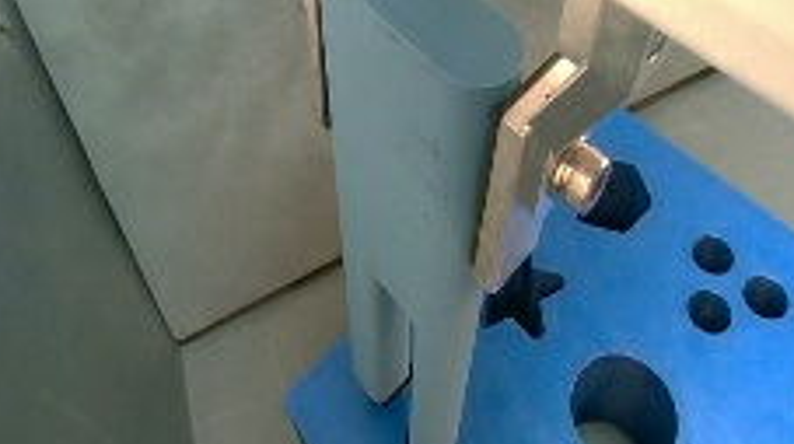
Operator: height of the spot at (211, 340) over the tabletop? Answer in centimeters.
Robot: Approximately 0.0 centimetres
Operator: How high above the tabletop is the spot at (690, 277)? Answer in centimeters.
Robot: Approximately 5.1 centimetres
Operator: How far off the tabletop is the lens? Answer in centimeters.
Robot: Approximately 27.4 centimetres
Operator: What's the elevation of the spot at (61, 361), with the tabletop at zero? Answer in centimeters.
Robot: Approximately 8.4 centimetres
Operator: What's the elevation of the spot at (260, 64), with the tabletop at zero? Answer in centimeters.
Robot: Approximately 7.8 centimetres
